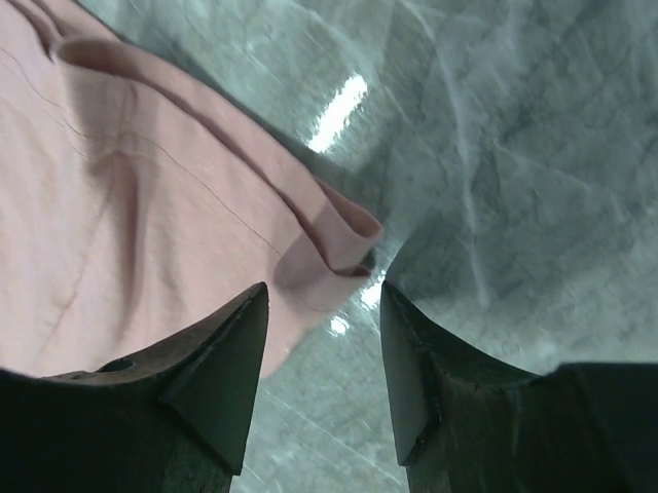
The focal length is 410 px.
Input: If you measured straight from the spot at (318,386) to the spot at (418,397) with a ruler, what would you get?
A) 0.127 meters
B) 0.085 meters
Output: A)
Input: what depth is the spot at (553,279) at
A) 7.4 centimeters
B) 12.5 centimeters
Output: B)
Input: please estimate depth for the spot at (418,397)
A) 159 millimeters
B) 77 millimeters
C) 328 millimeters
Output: B)
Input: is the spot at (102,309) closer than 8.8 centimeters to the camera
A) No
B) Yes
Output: A)
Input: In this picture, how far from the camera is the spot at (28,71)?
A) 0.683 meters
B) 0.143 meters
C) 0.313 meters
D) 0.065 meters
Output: B)
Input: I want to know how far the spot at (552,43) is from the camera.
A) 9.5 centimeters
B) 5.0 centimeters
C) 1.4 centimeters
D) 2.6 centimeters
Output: A)
